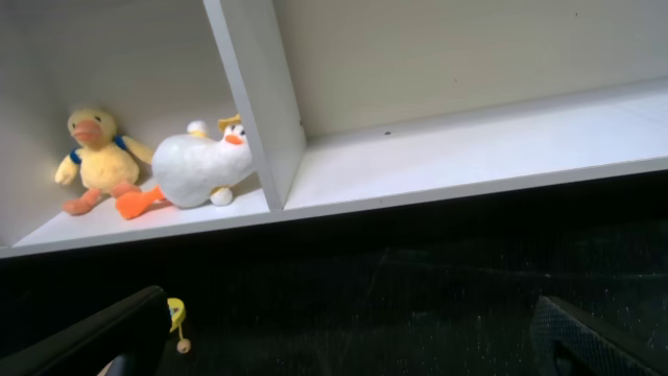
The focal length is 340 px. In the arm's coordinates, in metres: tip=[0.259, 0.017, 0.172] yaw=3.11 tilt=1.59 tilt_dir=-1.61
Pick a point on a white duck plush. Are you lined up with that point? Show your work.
White duck plush: at (200, 165)
Going straight down, the gripper lands: below the image
Offset right in the image ≈ -0.144 m
Offset up in the image ≈ 0.241 m
Image right, in the arm's axes = (cos(yaw), sin(yaw)) = (cos(3.11), sin(3.11)) = (-1.000, 0.032)
Image up, in the arm's axes = (-sin(yaw), cos(yaw)) = (-0.032, -1.000)
Move = offset right * image right + offset up * image up = -0.144 * (-1.000, 0.032) + 0.241 * (-0.032, -1.000) = (0.136, -0.246) m
New position = tip + move = (0.259, 0.017) + (0.136, -0.246) = (0.395, -0.229) m
Distance to move = sqrt(0.136^2 + (-0.246)^2) = 0.281 m
Lined up (within 0.02 m)? 0.281 >= 0.02, so no
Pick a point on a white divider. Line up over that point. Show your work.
White divider: at (242, 19)
Going straight down, the gripper lands: below the image
Offset right in the image ≈ -0.063 m
Offset up in the image ≈ 0.255 m
Image right, in the arm's axes = (cos(yaw), sin(yaw)) = (cos(3.11), sin(3.11)) = (-1.000, 0.032)
Image up, in the arm's axes = (-sin(yaw), cos(yaw)) = (-0.032, -1.000)
Move = offset right * image right + offset up * image up = -0.063 * (-1.000, 0.032) + 0.255 * (-0.032, -1.000) = (0.055, -0.257) m
New position = tip + move = (0.259, 0.017) + (0.055, -0.257) = (0.314, -0.240) m
Distance to move = sqrt(0.055^2 + (-0.257)^2) = 0.263 m
Already lined up (within 0.02 m)? 0.263 >= 0.02, so no
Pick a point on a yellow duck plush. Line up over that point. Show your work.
Yellow duck plush: at (110, 168)
Going straight down, the gripper lands: below the image
Offset right in the image ≈ -0.301 m
Offset up in the image ≈ 0.320 m
Image right, in the arm's axes = (cos(yaw), sin(yaw)) = (cos(3.11), sin(3.11)) = (-1.000, 0.032)
Image up, in the arm's axes = (-sin(yaw), cos(yaw)) = (-0.032, -1.000)
Move = offset right * image right + offset up * image up = -0.301 * (-1.000, 0.032) + 0.320 * (-0.032, -1.000) = (0.291, -0.330) m
New position = tip + move = (0.259, 0.017) + (0.291, -0.330) = (0.550, -0.313) m
Distance to move = sqrt(0.291^2 + (-0.330)^2) = 0.440 m
Already lined up (within 0.02 m)? 0.440 >= 0.02, so no
